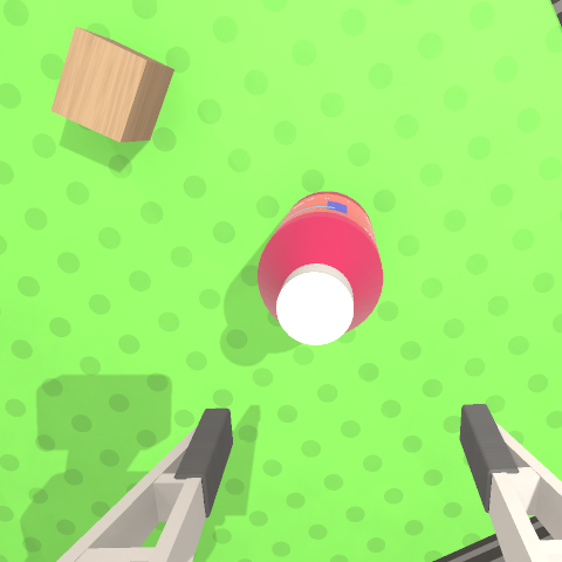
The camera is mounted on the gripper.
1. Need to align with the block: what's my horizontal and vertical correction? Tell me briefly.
The offset is 11.9 centimetres left and 7.7 centimetres up.
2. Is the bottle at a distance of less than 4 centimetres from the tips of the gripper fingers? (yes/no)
No
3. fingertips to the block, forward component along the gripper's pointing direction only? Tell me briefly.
Approx. 18.6 centimetres.
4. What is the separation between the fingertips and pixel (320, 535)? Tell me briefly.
Looks like 32.9 centimetres.
